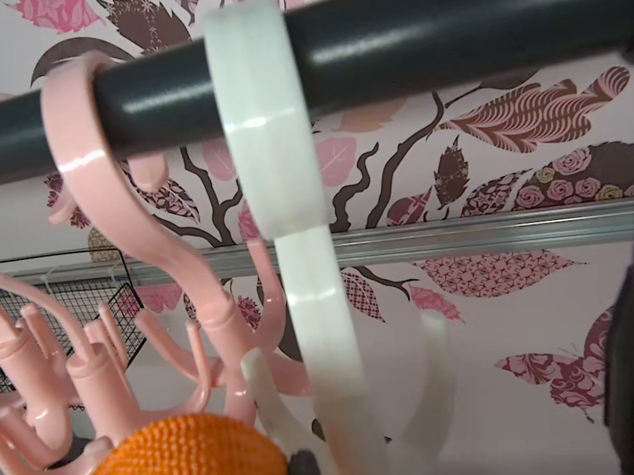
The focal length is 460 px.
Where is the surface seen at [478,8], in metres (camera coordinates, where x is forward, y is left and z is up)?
(0.069, -0.023, 0.032)

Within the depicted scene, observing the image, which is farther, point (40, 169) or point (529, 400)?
point (529, 400)

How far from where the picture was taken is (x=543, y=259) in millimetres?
555

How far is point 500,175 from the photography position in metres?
0.512

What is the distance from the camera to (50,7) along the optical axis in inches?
19.85

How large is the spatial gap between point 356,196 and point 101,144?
1.576ft

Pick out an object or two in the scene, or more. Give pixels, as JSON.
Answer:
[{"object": "white hook", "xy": [308, 280]}]

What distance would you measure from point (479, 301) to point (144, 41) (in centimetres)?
49.6

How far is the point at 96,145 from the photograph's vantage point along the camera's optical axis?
0.084 metres

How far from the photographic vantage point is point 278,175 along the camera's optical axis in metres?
0.078

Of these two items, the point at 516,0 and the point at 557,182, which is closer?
the point at 516,0

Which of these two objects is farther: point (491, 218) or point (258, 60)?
point (491, 218)

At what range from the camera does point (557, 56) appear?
72 mm

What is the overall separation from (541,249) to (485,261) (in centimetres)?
6.1

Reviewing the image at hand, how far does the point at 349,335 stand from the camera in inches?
4.14

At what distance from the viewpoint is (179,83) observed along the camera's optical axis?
0.084m

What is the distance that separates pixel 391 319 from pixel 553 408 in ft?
0.806

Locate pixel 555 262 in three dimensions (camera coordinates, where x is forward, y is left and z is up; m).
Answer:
(0.554, -0.271, -0.025)
